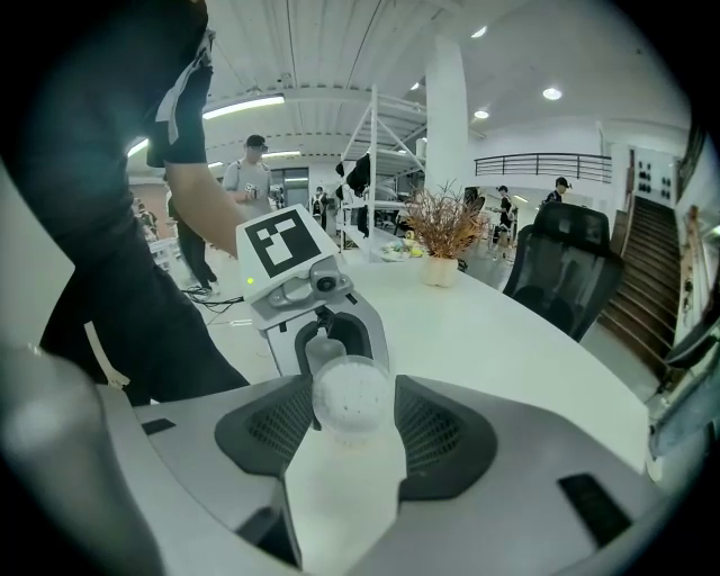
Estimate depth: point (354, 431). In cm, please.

10.6 cm

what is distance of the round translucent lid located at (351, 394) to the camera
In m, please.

0.115 m

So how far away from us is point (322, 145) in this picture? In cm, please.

375.2 cm

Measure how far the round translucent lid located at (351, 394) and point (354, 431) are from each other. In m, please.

0.030 m

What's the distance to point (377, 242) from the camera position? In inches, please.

62.5 in

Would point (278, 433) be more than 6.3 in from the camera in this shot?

Nope

